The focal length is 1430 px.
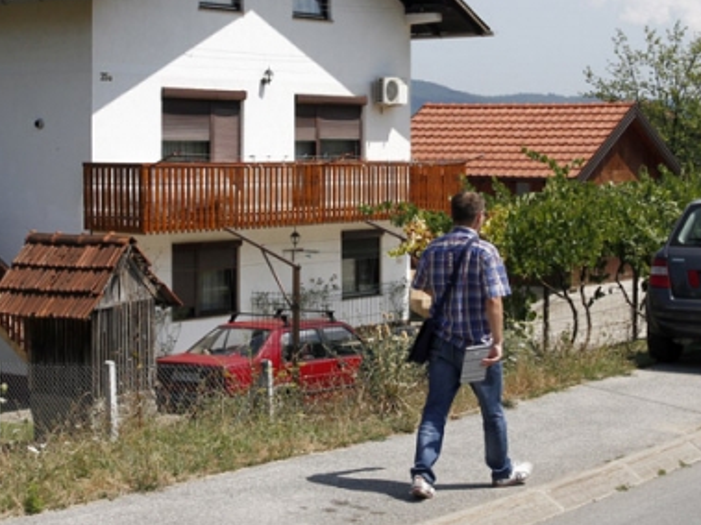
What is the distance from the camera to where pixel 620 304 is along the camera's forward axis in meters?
28.8

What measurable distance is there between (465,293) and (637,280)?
8.95 m

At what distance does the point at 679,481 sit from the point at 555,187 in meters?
6.49

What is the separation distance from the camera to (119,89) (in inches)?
933

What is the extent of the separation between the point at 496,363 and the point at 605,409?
128 inches

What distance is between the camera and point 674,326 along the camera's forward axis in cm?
1327

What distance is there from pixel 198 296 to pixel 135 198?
284cm

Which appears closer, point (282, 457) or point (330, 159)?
point (282, 457)

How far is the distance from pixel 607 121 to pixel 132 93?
14306mm

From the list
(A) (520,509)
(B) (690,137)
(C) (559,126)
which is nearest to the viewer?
(A) (520,509)

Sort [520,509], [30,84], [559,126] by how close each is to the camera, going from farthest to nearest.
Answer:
1. [559,126]
2. [30,84]
3. [520,509]

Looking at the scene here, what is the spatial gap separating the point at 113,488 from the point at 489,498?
212 centimetres

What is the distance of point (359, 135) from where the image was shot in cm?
2915

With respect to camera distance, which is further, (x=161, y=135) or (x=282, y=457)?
(x=161, y=135)

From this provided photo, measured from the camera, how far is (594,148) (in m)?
33.3

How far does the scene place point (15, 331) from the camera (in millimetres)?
16982

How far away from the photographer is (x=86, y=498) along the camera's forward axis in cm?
798

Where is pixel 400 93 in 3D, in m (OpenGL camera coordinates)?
(1.02, 3.47, -29.07)

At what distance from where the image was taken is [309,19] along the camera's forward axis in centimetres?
2737

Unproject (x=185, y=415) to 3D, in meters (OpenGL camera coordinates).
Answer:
(-1.26, -1.17, -11.05)

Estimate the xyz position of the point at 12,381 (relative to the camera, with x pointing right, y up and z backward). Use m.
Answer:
(-5.62, -1.97, -24.01)

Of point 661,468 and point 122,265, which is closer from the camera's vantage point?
point 661,468

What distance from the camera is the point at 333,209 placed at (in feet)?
86.3
